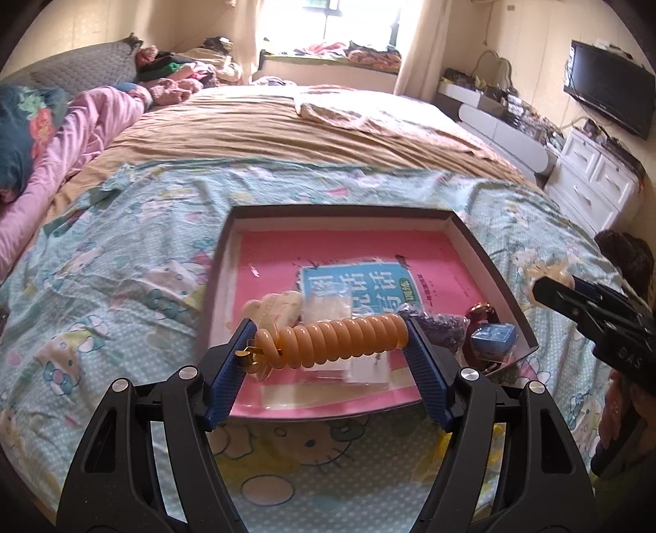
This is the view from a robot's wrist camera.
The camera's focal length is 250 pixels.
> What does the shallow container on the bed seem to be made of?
Cardboard
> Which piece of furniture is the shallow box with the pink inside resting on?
The bed
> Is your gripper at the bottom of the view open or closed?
It is partly open, with its jaws apart around a coil.
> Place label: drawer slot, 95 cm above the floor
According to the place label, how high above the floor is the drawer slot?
95 cm
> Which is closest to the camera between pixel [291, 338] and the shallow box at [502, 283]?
pixel [291, 338]
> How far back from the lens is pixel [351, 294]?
25 centimeters
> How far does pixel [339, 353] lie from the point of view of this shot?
10 centimeters
